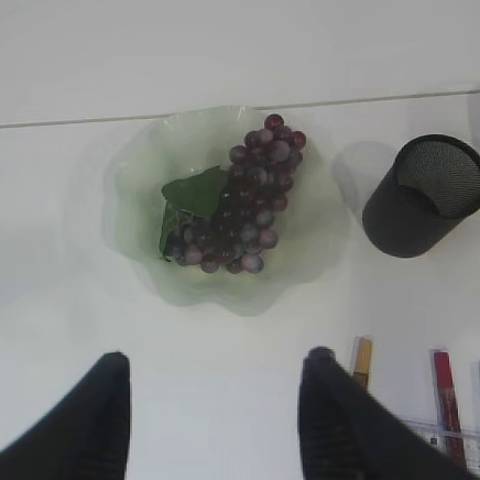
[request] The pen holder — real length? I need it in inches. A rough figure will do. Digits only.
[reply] 5
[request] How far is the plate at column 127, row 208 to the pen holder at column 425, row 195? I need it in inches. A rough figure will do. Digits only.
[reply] 12
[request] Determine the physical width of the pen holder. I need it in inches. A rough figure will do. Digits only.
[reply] 3
